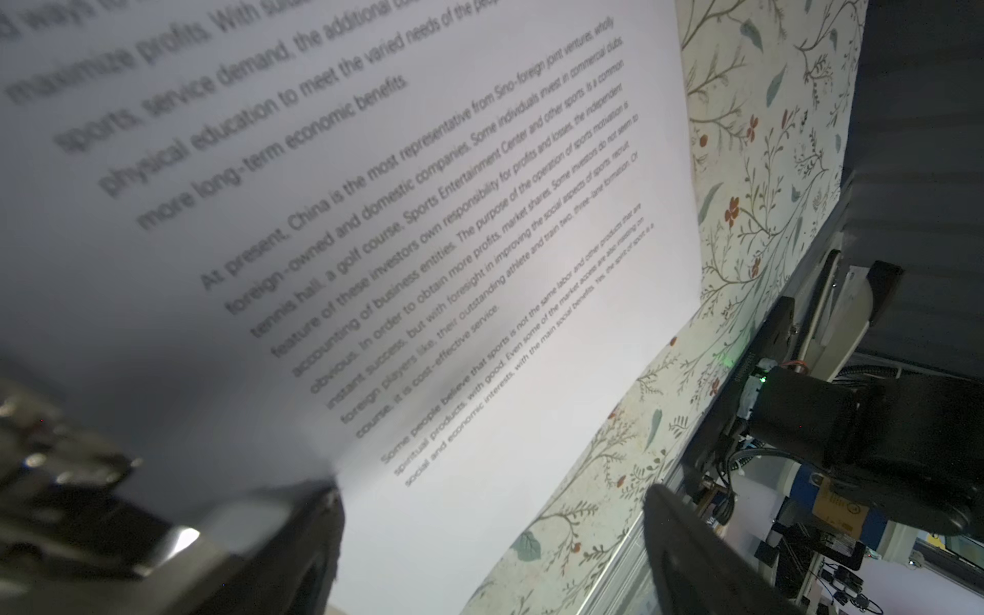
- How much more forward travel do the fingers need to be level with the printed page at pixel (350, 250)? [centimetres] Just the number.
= 1.8
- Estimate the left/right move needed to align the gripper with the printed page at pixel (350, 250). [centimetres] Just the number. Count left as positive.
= +3.3
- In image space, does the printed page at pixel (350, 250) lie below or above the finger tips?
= above
